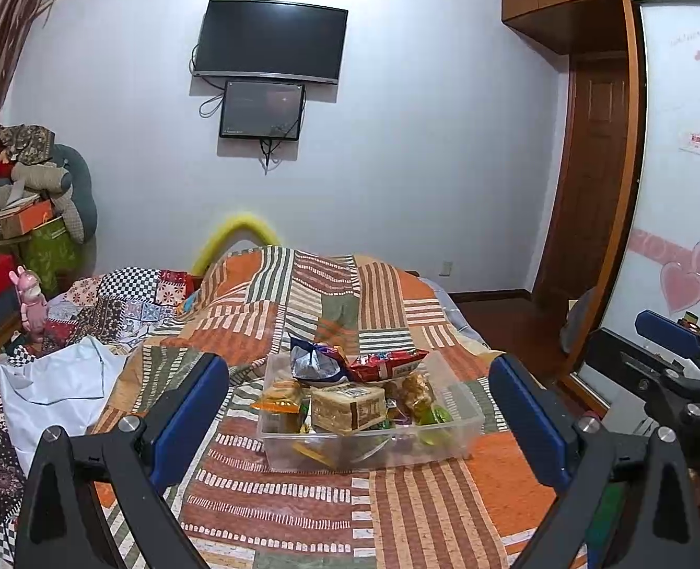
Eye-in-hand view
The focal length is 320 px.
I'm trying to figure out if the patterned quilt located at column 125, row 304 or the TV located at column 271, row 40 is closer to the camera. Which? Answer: the patterned quilt
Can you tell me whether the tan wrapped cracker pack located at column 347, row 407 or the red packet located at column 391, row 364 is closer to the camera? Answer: the tan wrapped cracker pack
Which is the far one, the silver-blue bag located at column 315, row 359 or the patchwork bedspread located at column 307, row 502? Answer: the silver-blue bag
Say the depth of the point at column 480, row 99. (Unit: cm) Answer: 160.9 centimeters
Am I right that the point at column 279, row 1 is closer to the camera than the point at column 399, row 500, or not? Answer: no
